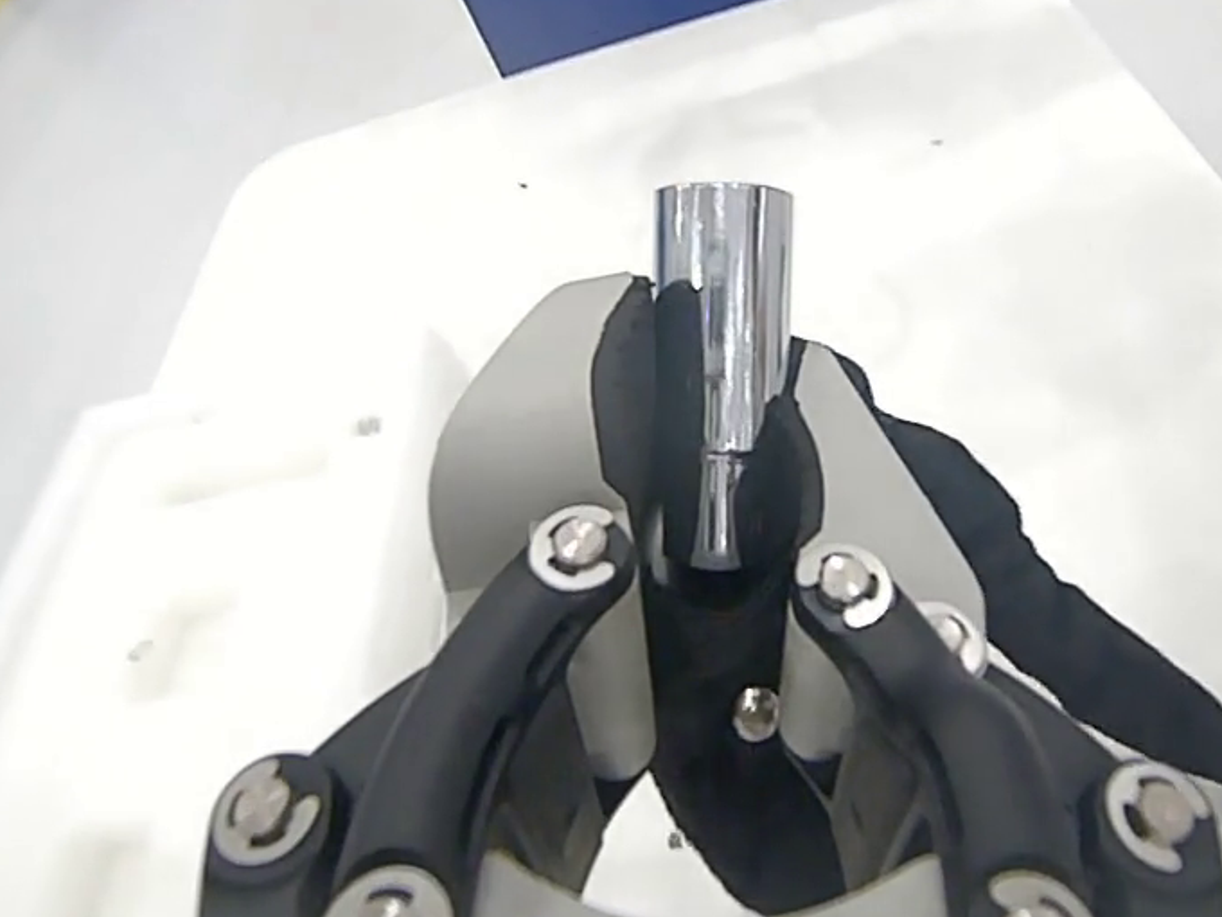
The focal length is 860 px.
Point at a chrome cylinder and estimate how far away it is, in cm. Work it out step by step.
Location: (726, 241)
Edges: (713, 568), (725, 184)
Apparent span = √((725 − 713)² + (568 − 184)²) = 384 px
Actual span ≈ 5.1 cm
Distance from the camera = focal length × actual span ÷ apparent span = 860 × 5.1 ÷ 384 = 11.4 cm
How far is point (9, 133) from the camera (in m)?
2.444
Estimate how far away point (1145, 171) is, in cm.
42.0
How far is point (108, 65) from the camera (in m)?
2.573
